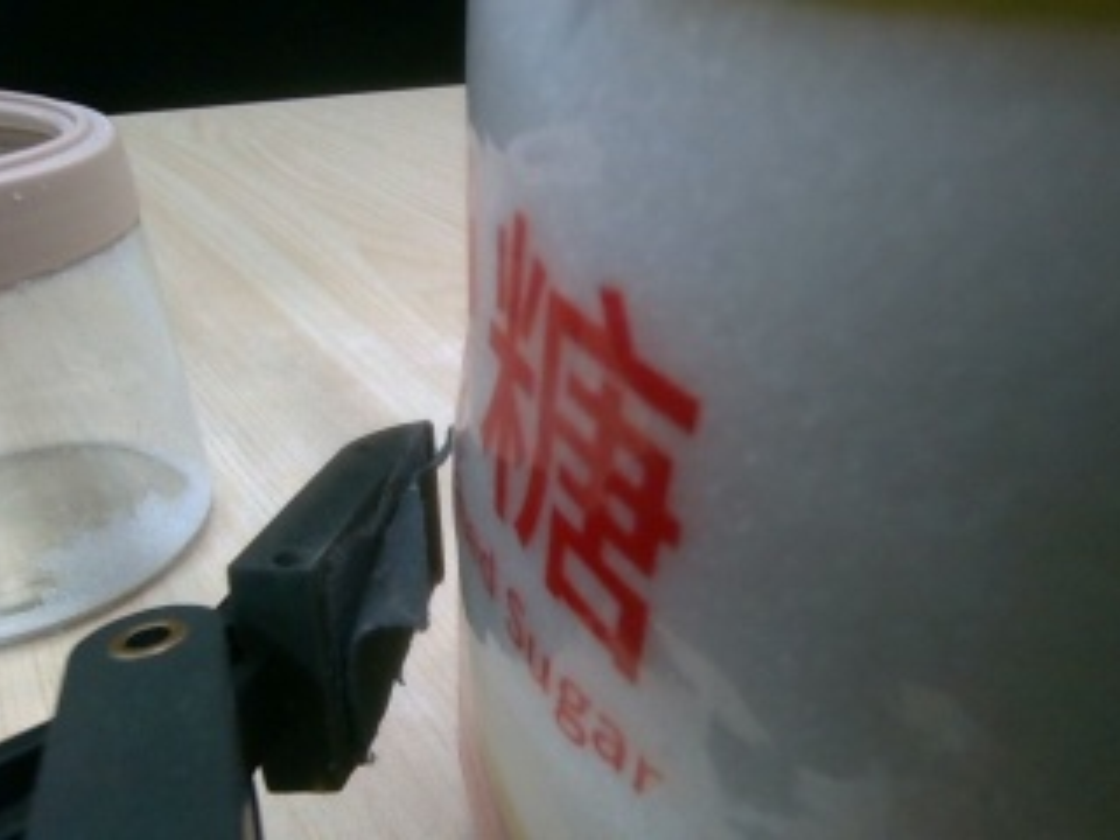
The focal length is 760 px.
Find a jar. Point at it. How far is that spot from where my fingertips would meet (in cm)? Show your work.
Where the fingertips would meet: at (674, 478), depth ≈ 11.2 cm
Jar: at (40, 467), depth ≈ 14.3 cm
Forward = object depth - fingertip depth = 14.3 - 11.2 = 3.1 cm
Right of the fingertips ≈ -11.8 cm
Down from the fingertips ≈ 0.0 cm
Distance = √(forward² + right² + down²) = √(3.1² + (-11.8)² + 0.0²) = 12.2 cm
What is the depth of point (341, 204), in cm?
37.9
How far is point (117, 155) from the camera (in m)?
0.14
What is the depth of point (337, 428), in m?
0.23
